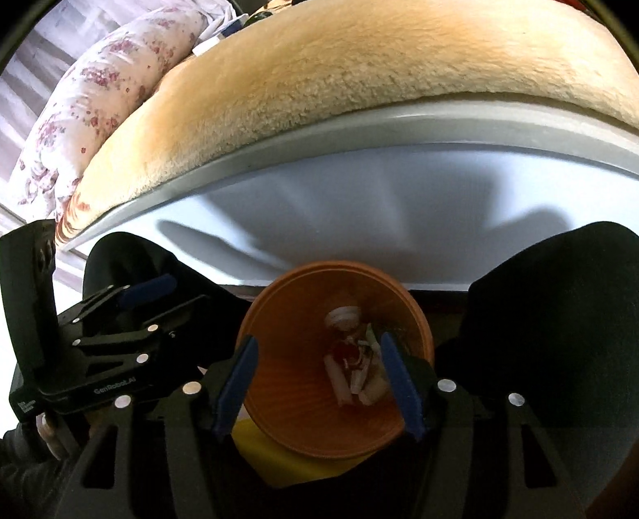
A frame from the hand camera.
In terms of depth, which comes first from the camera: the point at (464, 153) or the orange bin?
the point at (464, 153)
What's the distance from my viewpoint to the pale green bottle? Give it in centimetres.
not visible
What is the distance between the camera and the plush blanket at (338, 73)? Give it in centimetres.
9.3 cm
